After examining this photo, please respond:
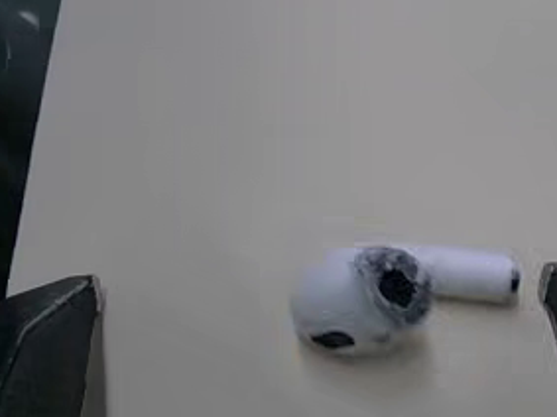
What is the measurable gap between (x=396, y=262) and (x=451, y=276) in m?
0.011

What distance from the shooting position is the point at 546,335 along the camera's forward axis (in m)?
0.104

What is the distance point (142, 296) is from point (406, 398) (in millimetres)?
38

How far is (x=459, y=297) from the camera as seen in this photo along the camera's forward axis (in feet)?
0.353

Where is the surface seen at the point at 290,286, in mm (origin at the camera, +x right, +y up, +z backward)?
(2, -11, -108)

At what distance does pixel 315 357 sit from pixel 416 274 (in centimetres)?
1.7

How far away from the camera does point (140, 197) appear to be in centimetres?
11.7

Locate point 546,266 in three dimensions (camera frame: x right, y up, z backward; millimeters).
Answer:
(37, -8, -108)

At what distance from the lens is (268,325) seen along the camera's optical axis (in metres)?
0.105

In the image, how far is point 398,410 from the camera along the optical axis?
0.326ft

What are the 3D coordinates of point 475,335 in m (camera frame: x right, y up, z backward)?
(0.027, -0.017, -0.105)

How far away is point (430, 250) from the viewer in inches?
4.27

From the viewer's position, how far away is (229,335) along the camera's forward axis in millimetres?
105

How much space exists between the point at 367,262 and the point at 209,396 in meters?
0.027

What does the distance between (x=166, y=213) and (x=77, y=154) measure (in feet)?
0.062

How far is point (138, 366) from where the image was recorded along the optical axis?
4.03 inches

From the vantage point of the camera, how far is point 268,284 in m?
0.108

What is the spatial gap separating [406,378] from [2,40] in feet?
0.923
